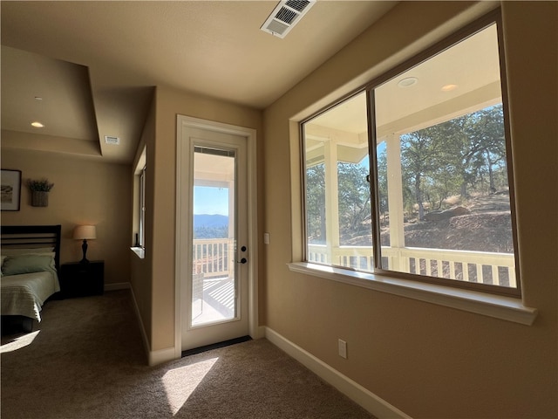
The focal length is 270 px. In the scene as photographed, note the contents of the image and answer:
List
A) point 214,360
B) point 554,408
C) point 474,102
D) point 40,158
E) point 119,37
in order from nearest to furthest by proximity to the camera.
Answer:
point 554,408 < point 474,102 < point 119,37 < point 214,360 < point 40,158

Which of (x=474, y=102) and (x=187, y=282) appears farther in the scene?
(x=187, y=282)

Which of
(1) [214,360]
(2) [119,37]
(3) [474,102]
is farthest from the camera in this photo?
(1) [214,360]

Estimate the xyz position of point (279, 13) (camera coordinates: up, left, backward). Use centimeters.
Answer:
(120, 0, -168)

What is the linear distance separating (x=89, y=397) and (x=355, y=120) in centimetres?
284

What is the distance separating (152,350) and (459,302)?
7.76 ft

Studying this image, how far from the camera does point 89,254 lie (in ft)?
16.7

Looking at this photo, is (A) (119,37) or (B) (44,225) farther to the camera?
(B) (44,225)

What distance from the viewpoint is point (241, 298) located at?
2.94 metres

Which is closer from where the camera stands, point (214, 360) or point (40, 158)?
point (214, 360)

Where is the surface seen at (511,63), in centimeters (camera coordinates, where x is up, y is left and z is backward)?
(63, -101, -118)

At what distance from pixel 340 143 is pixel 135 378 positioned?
255cm

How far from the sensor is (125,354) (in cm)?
255

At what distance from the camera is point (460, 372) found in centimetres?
132

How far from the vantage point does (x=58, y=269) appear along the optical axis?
15.5 ft

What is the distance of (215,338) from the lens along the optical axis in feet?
9.10

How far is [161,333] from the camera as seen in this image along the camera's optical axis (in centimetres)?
243

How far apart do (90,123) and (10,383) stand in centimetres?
327

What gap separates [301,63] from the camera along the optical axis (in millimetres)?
2215

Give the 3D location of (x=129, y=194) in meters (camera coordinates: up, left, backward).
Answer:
(0.31, 2.99, -5.47)

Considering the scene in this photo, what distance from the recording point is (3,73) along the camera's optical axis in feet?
8.68

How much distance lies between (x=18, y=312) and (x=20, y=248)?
2111 mm

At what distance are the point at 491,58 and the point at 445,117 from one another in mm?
399
